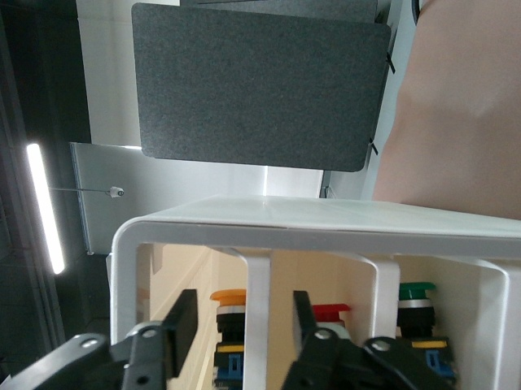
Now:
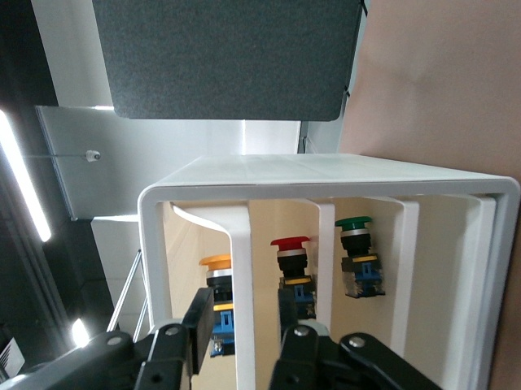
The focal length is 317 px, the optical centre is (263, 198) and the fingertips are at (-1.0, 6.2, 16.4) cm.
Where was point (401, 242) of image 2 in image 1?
[501, 325]
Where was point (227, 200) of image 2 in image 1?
[243, 247]
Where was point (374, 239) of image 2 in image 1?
[440, 316]
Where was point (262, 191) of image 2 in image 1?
[294, 238]
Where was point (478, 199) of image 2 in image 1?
out of view
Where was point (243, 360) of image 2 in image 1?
out of view
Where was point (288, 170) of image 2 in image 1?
[326, 213]
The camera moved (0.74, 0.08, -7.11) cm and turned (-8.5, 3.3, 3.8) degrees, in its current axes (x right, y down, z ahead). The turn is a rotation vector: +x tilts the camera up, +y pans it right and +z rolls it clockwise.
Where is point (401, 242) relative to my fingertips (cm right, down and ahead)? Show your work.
Same point in image 1: (501, 325)
Lens distortion: small
Without the rotation = (501, 325) rotated by (8.5, -3.3, -3.8) degrees = (470, 255)
Disparity in x = 470 − 401 = 69 px
Pixels from centre = 470 − 263 = 207 px
Depth = (focal length × move right − pixels from centre × move ahead) ÷ disparity = (317 × 0.74 − 207 × (-7.11)) ÷ 69 = (234.58 − (-1471.77)) ÷ 69 = 1706.35 ÷ 69 = 24.7 cm
Right of the camera ≈ 10.9 cm
Down from the camera ≈ 3.5 cm
From the fingertips = (right, down, depth) − fingertips = (10.9, 3.5, 24.7) − (-1.0, 6.2, 16.4) = (11.9, -2.7, 8.3) cm
If I closed now, would that point be between the fingertips? no
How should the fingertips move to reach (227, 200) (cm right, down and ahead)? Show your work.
Same point in image 1: (243, 247)
Lens distortion: small
Without the rotation = (243, 247) rotated by (8.5, -3.3, -3.8) degrees = (227, 202)
Disparity in y = 202 − 200 = 2 px, too small to triangulate
Depth ≈ 22.7 cm
Right of the camera = (x − centre x) × depth ÷ focal length = (227 − 263) × 22.7 ÷ 317 = -2.6 cm
Down from the camera = (y − centre y) × depth ÷ focal length = (200 − 198) × 22.7 ÷ 317 = 0.1 cm
From the fingertips = (right, down, depth) − fingertips = (-2.6, 0.1, 22.7) − (-1.0, 6.2, 16.4) = (-1.6, -6.1, 6.3) cm
If I closed now, would that point be between the fingertips? no
